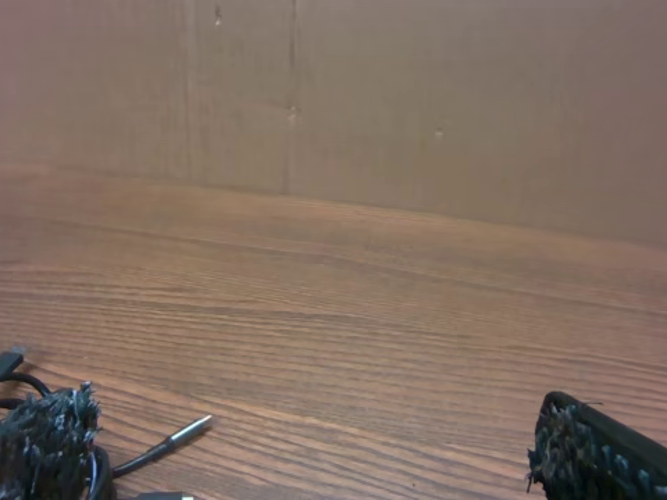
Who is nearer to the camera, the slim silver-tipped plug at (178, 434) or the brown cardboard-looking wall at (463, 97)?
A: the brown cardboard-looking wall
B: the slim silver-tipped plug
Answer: B
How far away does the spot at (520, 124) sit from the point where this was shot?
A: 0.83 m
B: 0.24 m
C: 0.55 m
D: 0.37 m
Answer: C
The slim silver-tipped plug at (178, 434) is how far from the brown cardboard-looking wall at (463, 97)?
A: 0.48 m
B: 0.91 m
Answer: A
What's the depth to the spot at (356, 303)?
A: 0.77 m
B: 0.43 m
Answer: B
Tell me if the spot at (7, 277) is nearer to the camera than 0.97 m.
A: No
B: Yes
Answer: B
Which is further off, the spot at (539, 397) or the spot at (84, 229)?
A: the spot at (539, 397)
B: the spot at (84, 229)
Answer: B
